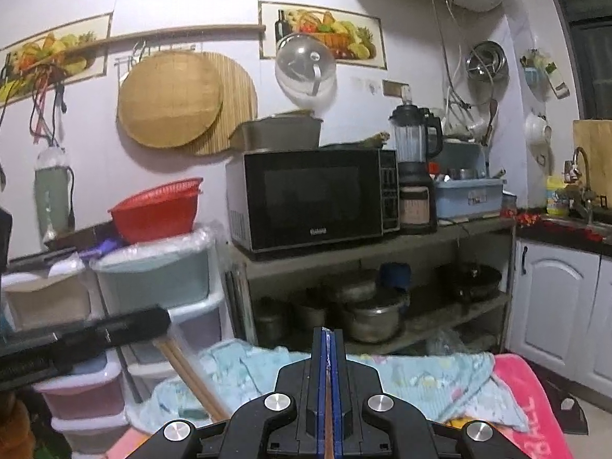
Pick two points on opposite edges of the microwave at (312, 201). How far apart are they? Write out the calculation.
Actual size ≈ 25.8 cm
Opposite edges: (310, 149), (314, 245)
Apparent size = √((314 - 310)² + (245 - 149)²) = 96 px
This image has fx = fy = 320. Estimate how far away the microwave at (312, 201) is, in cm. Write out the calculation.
Depth = focal length × actual size / apparent size = 320 × 25.8 / 96 = 86.0 cm
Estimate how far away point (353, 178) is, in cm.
86.9
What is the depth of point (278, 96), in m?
1.10
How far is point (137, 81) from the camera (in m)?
0.83
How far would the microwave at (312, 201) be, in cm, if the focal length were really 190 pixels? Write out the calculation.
Depth = focal length × actual size / apparent size = 190 × 25.8 / 96 = 51.1 cm
